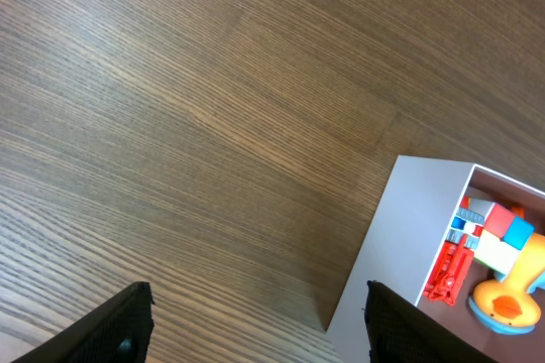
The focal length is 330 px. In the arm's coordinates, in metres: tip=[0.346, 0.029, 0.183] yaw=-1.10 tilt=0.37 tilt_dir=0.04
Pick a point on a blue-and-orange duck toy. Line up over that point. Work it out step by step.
Blue-and-orange duck toy: pixel (504, 306)
Spot straight below the gripper: (223, 194)
Error right in the picture ≈ 0.263 m
Error up in the picture ≈ -0.105 m
Picture right, in the arm's axes = (cos(yaw), sin(yaw)) = (cos(-1.10), sin(-1.10)) = (0.454, -0.891)
Picture up, in the arm's axes = (-sin(yaw), cos(yaw)) = (0.891, 0.454)
Move = error right × picture right + error up × picture up = 0.263 × (0.454, -0.891) + (-0.105) × (0.891, 0.454) = (0.026, -0.282) m
Target = tip + move = (0.346, 0.029) + (0.026, -0.282) = (0.372, -0.253) m
Length of the move = √(0.026² + (-0.282)²) = 0.283 m
Already lined up (within 0.02 m)? 0.283 ≥ 0.02, so no
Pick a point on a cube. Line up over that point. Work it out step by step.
Cube: pixel (521, 230)
Spot straight below the gripper: (223, 194)
Error right in the picture ≈ 0.255 m
Error up in the picture ≈ -0.026 m
Picture right, in the arm's axes = (cos(yaw), sin(yaw)) = (cos(-1.10), sin(-1.10)) = (0.454, -0.891)
Picture up, in the arm's axes = (-sin(yaw), cos(yaw)) = (0.891, 0.454)
Move = error right × picture right + error up × picture up = 0.255 × (0.454, -0.891) + (-0.026) × (0.891, 0.454) = (0.093, -0.239) m
Target = tip + move = (0.346, 0.029) + (0.093, -0.239) = (0.439, -0.210) m
Length of the move = √(0.093² + (-0.239)²) = 0.256 m
Already lined up (within 0.02 m)? 0.256 ≥ 0.02, so no
